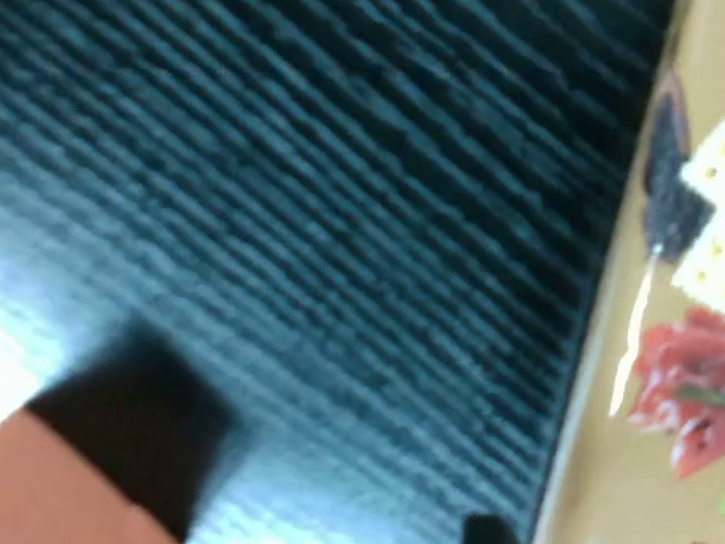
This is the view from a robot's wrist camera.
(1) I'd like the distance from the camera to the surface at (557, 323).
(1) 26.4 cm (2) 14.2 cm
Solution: (2) 14.2 cm
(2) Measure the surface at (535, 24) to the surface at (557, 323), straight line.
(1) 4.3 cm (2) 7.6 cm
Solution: (1) 4.3 cm
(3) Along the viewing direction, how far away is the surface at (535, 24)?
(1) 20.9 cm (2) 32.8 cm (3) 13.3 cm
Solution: (3) 13.3 cm
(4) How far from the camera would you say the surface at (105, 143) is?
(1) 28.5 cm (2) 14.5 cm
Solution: (2) 14.5 cm
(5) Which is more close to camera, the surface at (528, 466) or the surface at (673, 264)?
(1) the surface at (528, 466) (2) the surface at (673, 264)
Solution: (2) the surface at (673, 264)
